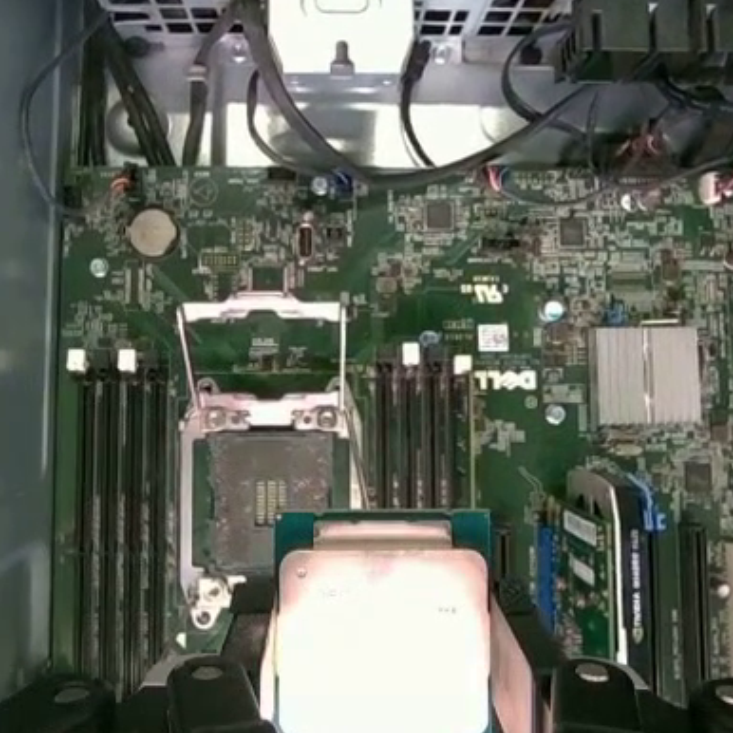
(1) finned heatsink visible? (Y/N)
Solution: Y
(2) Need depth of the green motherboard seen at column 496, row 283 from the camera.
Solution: 32.6 centimetres
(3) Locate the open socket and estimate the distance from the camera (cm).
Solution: column 259, row 500, 31.3 centimetres
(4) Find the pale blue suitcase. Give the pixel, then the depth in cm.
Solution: not found
